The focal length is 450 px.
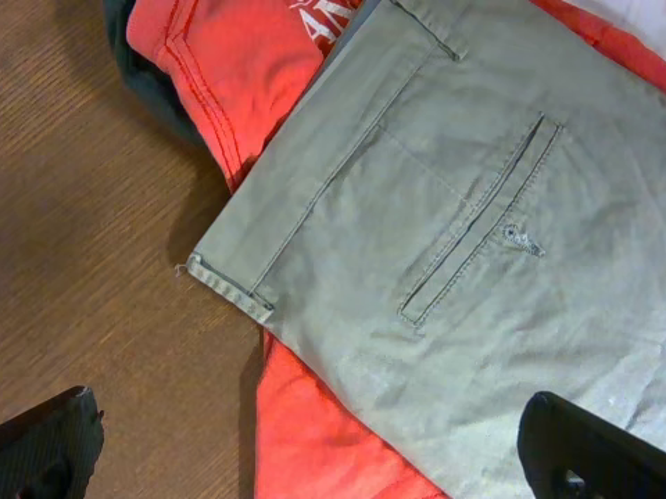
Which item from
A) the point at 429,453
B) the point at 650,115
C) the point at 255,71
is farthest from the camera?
the point at 650,115

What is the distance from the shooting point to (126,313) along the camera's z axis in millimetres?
240

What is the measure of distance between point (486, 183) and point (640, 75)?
0.411 ft

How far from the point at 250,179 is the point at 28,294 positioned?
0.445 ft

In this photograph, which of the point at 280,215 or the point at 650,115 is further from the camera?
the point at 650,115

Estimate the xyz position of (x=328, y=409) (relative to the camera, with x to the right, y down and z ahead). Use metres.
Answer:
(-0.003, 0.088, 0.246)

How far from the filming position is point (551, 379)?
0.247 m

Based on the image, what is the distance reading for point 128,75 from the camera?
0.688 feet

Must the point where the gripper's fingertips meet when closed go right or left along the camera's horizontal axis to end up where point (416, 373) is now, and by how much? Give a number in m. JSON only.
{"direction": "right", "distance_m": 0.048}

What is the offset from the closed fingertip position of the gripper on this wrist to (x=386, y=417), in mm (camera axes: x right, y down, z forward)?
(32, 52, 138)

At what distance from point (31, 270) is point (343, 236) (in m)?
0.169

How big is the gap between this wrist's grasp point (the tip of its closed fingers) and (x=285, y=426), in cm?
15.8

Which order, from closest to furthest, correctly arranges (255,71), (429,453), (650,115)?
(255,71) → (429,453) → (650,115)

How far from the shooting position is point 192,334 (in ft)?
0.803

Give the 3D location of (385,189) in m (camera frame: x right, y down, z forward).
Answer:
(0.026, -0.031, 0.234)

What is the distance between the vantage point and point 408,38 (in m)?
0.237

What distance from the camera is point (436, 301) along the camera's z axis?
0.786 ft

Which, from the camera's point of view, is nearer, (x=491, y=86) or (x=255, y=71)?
(x=255, y=71)

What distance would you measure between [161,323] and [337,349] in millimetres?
98

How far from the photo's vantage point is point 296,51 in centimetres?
22.6

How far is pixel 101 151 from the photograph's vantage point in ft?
0.809

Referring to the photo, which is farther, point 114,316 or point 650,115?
point 650,115

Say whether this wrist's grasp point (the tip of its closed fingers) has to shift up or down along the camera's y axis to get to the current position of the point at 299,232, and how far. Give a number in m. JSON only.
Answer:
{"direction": "up", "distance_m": 0.043}

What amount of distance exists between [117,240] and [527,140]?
231 millimetres

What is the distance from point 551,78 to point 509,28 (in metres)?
0.036

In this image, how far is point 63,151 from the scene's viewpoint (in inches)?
9.57

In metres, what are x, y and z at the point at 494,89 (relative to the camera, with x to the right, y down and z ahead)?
(0.087, -0.087, 0.247)
